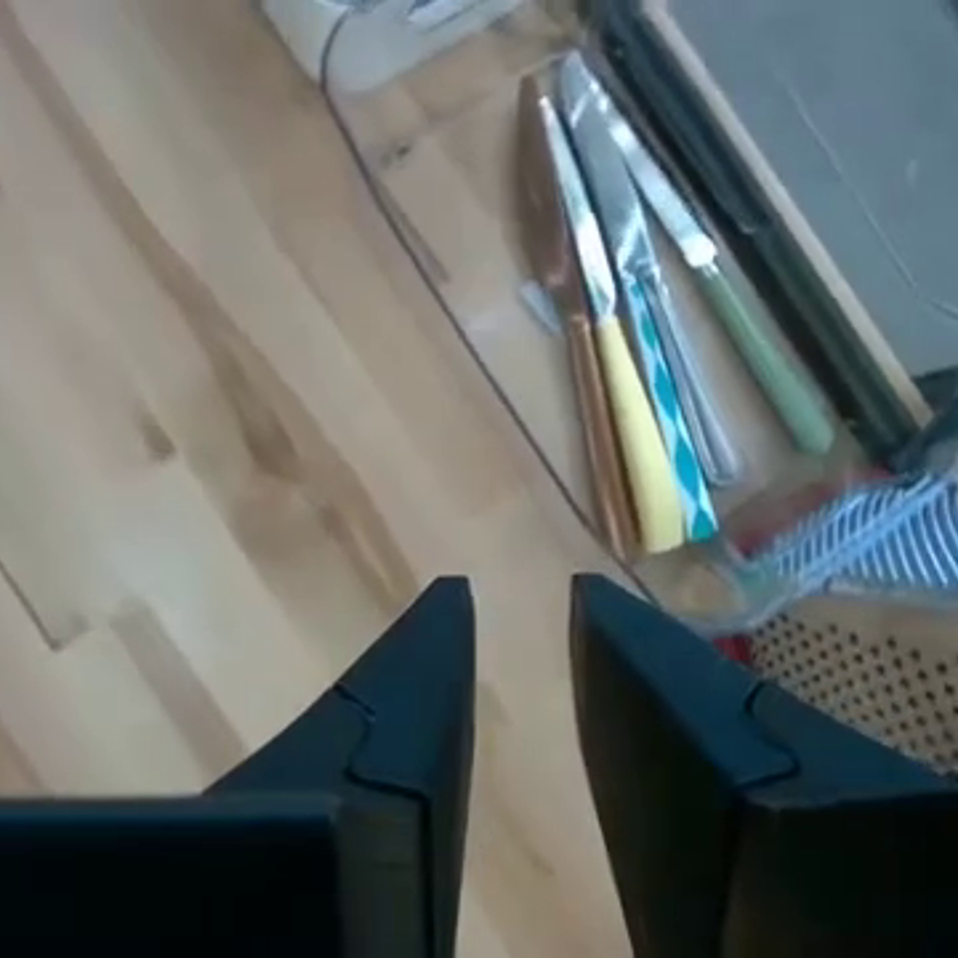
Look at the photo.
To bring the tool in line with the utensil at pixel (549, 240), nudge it right.
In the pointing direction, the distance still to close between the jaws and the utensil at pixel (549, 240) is 32.6cm.
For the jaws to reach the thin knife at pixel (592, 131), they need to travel 5.5cm to the right, 6.4cm up and 34.8cm forward.
